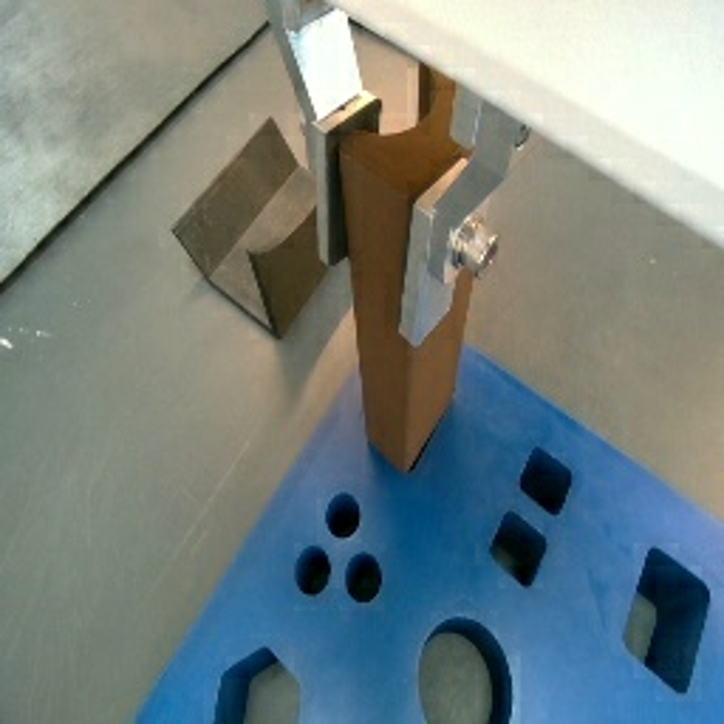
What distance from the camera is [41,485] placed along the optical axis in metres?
0.312

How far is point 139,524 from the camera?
0.969 ft

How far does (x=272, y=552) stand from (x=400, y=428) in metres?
0.085

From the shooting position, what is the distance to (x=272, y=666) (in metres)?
0.255

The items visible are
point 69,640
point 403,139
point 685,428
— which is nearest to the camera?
point 403,139

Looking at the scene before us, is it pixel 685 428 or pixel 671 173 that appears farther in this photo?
pixel 685 428

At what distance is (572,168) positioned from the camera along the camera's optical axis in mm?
391

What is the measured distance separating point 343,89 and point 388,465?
0.510 ft

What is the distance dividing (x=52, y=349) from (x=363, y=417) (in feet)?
0.895

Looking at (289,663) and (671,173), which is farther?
(289,663)

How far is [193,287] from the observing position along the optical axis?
14.65 inches

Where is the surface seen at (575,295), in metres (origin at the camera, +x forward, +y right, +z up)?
(0.340, 0.171, 0.040)

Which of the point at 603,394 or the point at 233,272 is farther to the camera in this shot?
the point at 233,272

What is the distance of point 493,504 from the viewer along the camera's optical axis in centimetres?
23.4

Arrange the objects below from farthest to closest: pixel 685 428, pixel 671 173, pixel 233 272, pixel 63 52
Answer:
pixel 63 52 > pixel 233 272 > pixel 685 428 > pixel 671 173

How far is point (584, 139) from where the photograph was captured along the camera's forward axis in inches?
2.69

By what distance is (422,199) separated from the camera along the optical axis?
0.122 m

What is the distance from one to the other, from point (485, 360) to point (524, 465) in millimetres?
52

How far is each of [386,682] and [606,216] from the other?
32.7 cm

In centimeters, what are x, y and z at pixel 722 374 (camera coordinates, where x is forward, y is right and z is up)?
(30.5, 25.7, -0.5)

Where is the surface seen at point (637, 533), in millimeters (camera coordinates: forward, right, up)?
(222, 144, -64)

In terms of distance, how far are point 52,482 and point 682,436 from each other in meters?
0.434

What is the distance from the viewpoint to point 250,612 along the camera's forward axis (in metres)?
0.222
